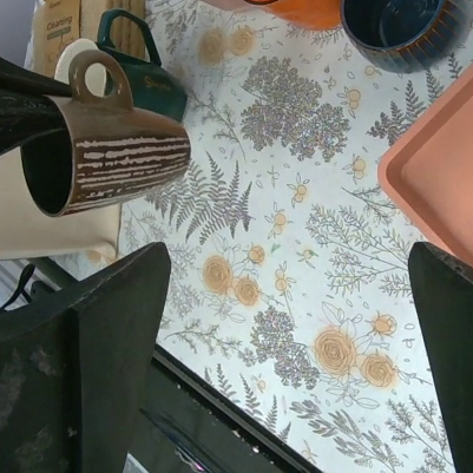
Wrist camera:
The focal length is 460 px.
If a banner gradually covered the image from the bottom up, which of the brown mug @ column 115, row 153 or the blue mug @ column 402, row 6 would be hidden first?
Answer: The brown mug
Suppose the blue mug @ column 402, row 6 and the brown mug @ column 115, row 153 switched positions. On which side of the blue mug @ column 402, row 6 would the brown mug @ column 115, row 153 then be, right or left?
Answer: Right
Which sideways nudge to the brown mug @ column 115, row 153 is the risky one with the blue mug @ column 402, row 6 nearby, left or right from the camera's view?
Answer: Right
